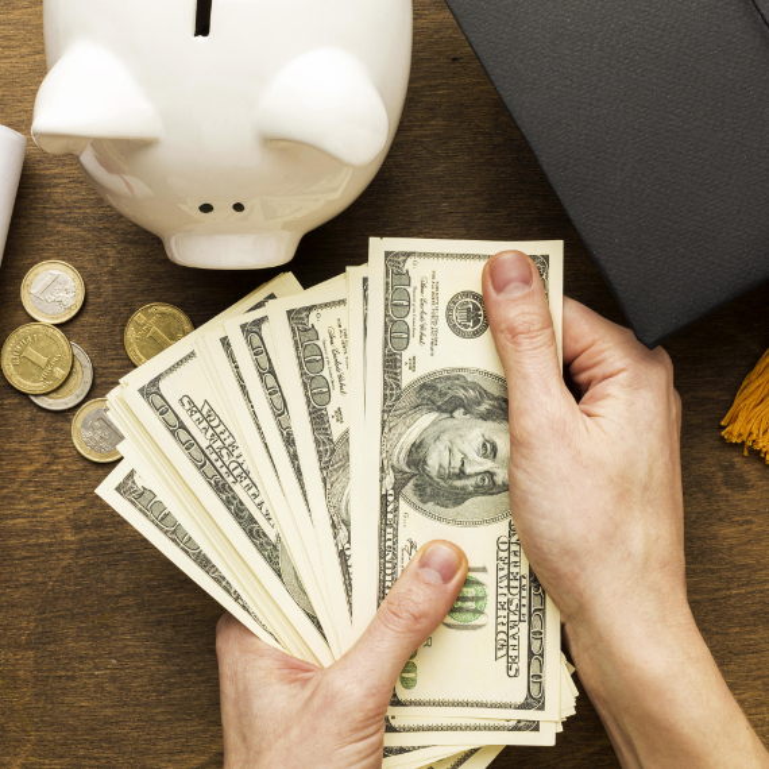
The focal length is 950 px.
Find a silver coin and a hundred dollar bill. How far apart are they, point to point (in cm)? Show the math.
Silver coin: at (70, 385), depth ≈ 34.0 cm
Hundred dollar bill: at (452, 479), depth ≈ 31.3 cm
Difference in the image plane ≈ 13.8 cm
Depth difference = 34.0 - 31.3 = 2.7 cm
Straight-line distance = √(difference in the image plane² + depth difference²) = √(13.8² + 2.7²) = 14.1 cm
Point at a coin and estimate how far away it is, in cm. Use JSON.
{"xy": [154, 331], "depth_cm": 33.7}
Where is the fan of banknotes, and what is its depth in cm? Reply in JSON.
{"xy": [358, 482], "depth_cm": 31.4}
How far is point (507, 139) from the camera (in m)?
0.33
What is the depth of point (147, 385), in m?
0.32
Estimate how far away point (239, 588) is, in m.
0.32
